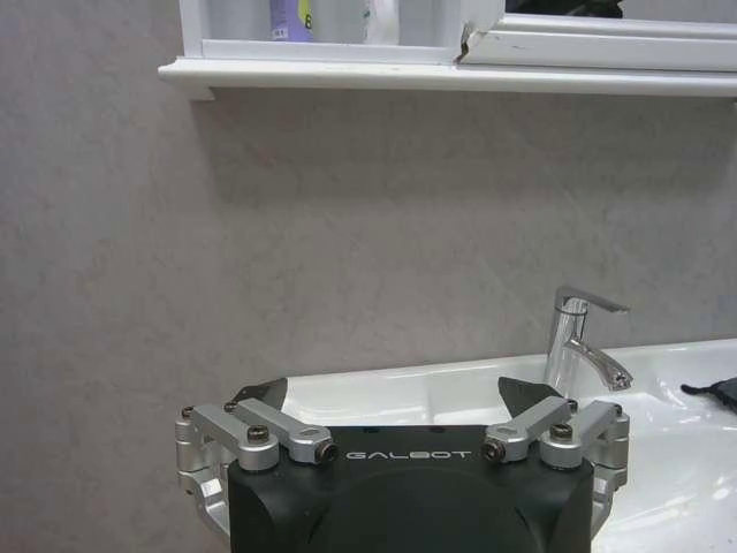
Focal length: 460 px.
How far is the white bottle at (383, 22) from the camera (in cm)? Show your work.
Physical span ≈ 3.7 cm
Edge pixels: (364, 22), (399, 22)
Span in pixels = 399 − 364 = 35 px
Depth = focal length × physical span / span in pixels = 460 × 3.7 / 35 = 48.6 cm
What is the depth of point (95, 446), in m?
0.615
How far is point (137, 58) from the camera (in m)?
0.514
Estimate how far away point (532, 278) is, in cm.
66.8
